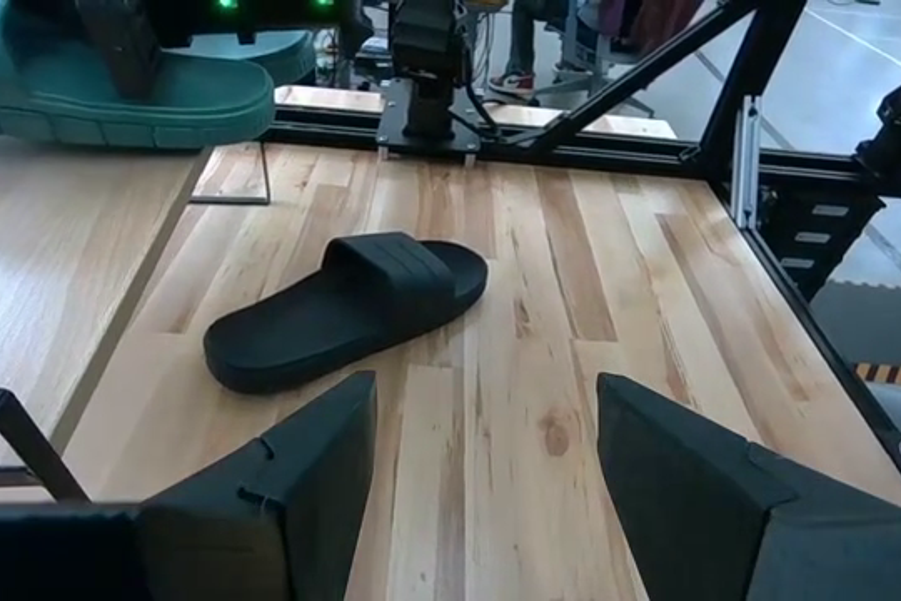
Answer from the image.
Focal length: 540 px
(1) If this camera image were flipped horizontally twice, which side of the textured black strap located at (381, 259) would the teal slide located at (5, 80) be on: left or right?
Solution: left
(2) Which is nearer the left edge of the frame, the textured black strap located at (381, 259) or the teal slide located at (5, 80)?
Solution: the teal slide
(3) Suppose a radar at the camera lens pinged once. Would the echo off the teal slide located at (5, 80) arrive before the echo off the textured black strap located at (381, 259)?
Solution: yes
